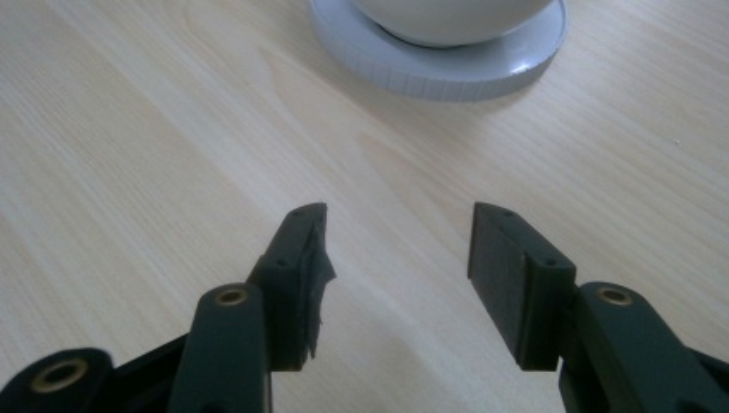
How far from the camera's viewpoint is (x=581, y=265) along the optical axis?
0.170m

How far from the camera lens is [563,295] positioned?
71 millimetres

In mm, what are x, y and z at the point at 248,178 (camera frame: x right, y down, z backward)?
(-56, -14, -180)

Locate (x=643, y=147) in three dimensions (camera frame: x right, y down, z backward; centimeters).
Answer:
(15.6, -3.3, -20.6)

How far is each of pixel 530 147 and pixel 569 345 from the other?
152mm

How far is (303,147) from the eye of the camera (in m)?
0.191

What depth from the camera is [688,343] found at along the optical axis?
157 millimetres

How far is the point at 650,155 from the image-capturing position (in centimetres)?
20.4

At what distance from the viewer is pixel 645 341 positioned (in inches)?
2.20

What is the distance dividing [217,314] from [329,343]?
3.63 inches

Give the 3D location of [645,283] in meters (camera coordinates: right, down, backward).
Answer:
(0.128, 0.035, -0.168)

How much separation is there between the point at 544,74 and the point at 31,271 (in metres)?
0.279

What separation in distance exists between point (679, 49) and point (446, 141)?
19.1 cm

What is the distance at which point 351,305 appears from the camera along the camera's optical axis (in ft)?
0.507

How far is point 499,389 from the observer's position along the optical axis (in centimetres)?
14.3

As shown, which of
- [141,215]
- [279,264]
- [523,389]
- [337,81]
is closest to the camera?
[279,264]

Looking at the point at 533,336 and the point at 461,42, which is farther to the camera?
the point at 461,42

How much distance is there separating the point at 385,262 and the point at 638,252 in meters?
0.121

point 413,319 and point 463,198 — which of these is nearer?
point 413,319

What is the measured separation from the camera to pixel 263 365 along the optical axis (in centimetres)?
5.3

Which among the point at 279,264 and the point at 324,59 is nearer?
the point at 279,264

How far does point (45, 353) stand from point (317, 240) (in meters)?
0.128

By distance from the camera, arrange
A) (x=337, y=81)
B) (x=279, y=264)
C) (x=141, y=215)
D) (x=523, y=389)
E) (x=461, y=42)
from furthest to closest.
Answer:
(x=337, y=81), (x=461, y=42), (x=141, y=215), (x=523, y=389), (x=279, y=264)
